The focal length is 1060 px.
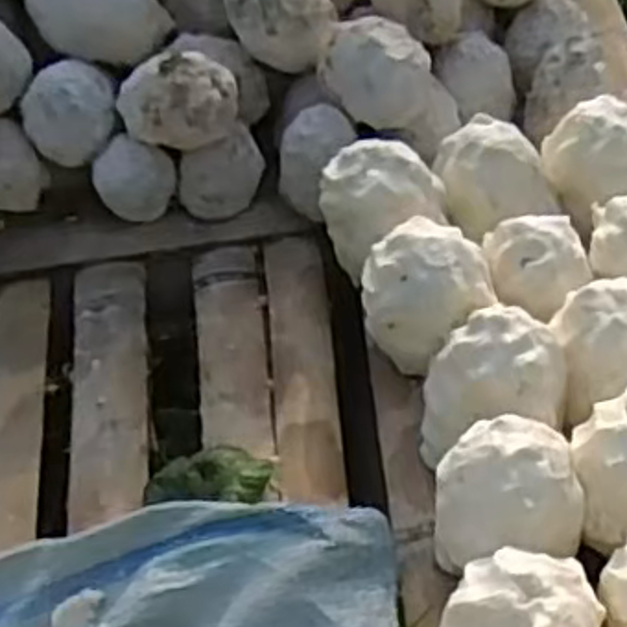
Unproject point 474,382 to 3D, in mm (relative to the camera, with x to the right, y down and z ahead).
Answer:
(97, 42, 628)

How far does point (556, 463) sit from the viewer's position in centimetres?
56.0

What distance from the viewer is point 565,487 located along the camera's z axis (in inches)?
22.18

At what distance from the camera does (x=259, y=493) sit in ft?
2.242

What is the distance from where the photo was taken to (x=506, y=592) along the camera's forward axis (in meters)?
0.522

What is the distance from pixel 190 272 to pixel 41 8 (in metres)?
0.202

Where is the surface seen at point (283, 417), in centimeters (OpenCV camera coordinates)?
(-2.0, 7.3, 73.3)

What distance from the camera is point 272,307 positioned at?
2.623 ft

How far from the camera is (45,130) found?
791 millimetres

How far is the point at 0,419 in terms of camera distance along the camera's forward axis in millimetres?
763

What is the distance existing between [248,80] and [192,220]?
110mm

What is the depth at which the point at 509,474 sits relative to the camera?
21.87 inches

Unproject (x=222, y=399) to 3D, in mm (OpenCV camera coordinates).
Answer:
(-62, 62, 751)

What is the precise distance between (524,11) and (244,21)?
0.792 feet

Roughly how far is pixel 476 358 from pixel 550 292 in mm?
92

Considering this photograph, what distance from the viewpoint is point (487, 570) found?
538 mm
